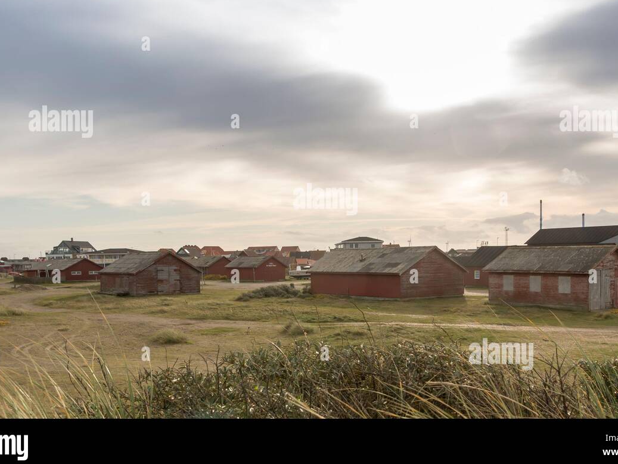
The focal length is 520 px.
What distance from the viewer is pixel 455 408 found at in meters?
5.32

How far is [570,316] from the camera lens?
107 ft

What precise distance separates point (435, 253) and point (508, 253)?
707 centimetres

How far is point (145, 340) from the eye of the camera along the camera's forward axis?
24202 millimetres

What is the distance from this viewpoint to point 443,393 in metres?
6.47

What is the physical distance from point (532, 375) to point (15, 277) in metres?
82.8

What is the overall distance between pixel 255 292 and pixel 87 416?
1693 inches

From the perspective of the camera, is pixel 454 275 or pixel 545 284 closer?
pixel 545 284

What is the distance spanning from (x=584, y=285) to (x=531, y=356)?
103 feet

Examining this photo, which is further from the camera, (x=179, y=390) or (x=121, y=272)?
(x=121, y=272)

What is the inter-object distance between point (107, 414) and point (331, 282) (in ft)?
148

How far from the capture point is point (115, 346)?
22205 millimetres

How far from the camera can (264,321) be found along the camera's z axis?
31.2m

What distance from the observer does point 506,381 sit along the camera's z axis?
5635 mm

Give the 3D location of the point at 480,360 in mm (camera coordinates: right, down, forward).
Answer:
(2210, 1659, 6638)

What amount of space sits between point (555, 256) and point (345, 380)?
36.1m

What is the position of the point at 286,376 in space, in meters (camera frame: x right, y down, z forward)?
(-0.33, 2.10, 7.59)

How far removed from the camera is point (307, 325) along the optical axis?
26917 mm

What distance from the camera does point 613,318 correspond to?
3075 centimetres

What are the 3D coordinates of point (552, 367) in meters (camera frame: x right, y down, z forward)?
(2.82, 1.57, 5.94)
